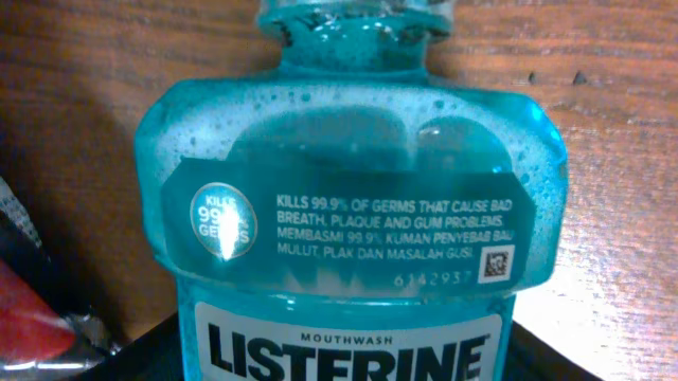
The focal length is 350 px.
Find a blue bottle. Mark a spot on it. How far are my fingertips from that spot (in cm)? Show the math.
Where the fingertips would meet: pixel (335, 315), depth ~ 9.5 cm
Blue bottle: pixel (354, 183), depth ~ 5.0 cm
Forward = object depth - fingertip depth = 5.0 - 9.5 = -4.5 cm
Right of the fingertips ~ 0.3 cm
Down from the fingertips ~ -3.6 cm
Distance = sqrt(forward**2 + right**2 + down**2) = sqrt((-4.5)**2 + 0.3**2 + (-3.6)**2) = 5.8 cm
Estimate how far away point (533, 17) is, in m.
0.079
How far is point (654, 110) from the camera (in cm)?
8.4
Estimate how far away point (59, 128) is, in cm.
8.6
